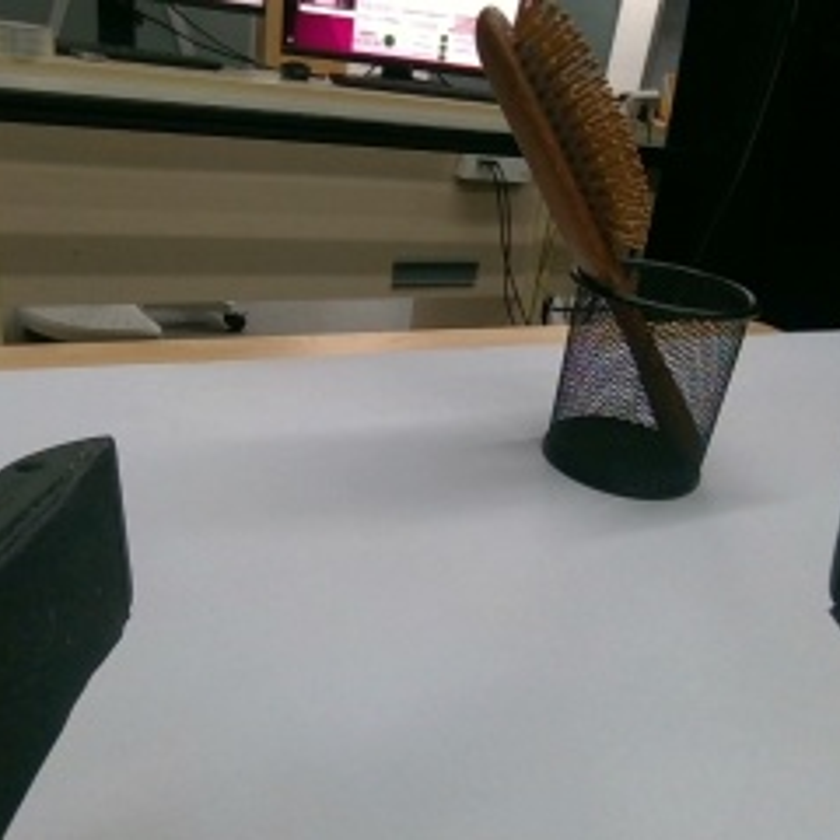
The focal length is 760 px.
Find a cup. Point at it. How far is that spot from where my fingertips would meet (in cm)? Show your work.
Where the fingertips would meet: at (462, 469), depth ~ 11.4 cm
Cup: at (656, 341), depth ~ 33.9 cm
Forward = object depth - fingertip depth = 33.9 - 11.4 = 22.5 cm
Right of the fingertips ~ 10.6 cm
Down from the fingertips ~ -4.2 cm
Total distance = sqrt(forward**2 + right**2 + down**2) = sqrt(22.5**2 + 10.6**2 + (-4.2)**2) = 25.2 cm
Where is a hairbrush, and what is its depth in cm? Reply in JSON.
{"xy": [568, 120], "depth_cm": 31.7}
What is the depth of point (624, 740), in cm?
23.2
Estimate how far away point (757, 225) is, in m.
1.511
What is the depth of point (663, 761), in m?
0.226
